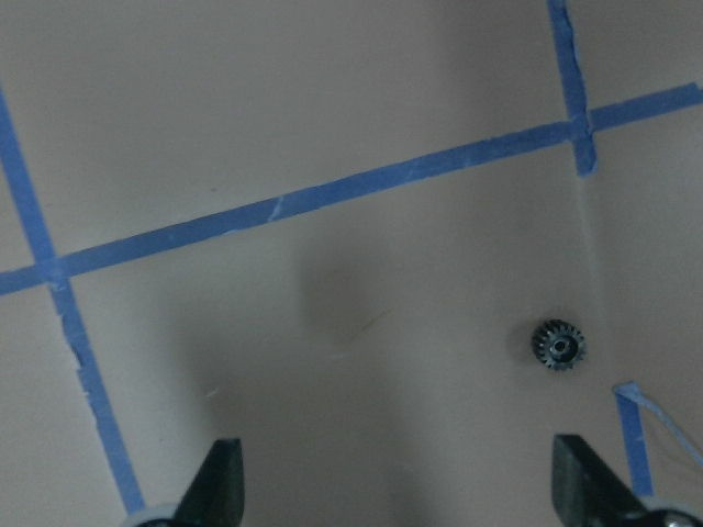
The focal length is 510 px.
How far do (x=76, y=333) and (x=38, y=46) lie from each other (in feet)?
0.41

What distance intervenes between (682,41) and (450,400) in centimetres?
19.2

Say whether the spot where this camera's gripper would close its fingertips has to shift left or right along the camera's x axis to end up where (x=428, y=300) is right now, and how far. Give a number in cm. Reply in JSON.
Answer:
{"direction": "right", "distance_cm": 2.2}

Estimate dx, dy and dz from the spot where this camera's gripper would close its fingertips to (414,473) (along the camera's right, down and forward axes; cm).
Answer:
(1.7, 4.4, 8.9)

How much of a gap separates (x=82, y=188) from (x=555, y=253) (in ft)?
0.70

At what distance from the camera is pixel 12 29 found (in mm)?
214

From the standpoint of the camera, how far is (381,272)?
0.23 m

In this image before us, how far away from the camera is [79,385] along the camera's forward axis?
0.24 m

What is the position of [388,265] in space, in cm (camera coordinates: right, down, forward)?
(1.6, 0.0, 23.3)

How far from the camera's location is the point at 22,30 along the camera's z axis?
214 millimetres

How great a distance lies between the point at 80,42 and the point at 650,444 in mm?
322

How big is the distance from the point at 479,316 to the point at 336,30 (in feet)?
0.47

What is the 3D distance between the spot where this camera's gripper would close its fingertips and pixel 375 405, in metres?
0.08

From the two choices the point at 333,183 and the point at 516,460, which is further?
the point at 516,460

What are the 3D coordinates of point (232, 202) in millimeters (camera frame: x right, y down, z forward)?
(-54, -28, 227)

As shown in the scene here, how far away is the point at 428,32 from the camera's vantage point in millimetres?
219

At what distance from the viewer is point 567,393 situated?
0.805 feet

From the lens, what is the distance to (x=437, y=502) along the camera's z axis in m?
0.25

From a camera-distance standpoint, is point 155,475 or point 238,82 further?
point 155,475

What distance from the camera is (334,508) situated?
0.25 meters

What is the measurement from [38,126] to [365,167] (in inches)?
5.61

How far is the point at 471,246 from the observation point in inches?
9.18

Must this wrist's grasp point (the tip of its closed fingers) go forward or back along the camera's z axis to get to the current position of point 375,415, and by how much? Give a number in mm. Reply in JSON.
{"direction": "forward", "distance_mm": 84}

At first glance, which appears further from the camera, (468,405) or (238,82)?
(468,405)

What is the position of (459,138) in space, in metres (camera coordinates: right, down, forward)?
(0.047, -0.056, 0.226)
